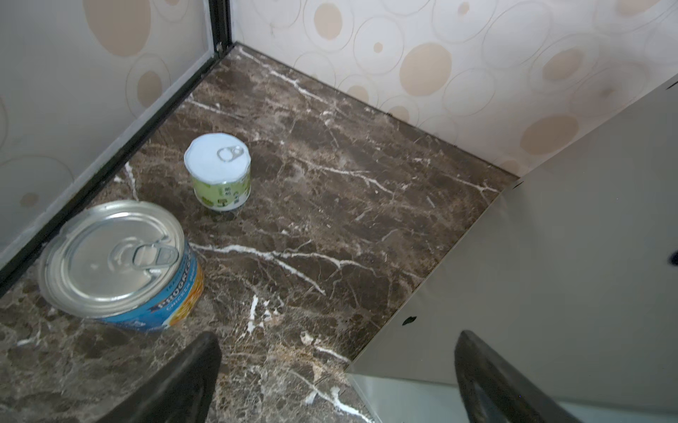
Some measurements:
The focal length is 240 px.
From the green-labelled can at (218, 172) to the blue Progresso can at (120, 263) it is 139 mm.
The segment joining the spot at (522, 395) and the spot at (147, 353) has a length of 312 mm.
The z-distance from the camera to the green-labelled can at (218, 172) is 290 mm.
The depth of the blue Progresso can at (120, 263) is 179 mm.
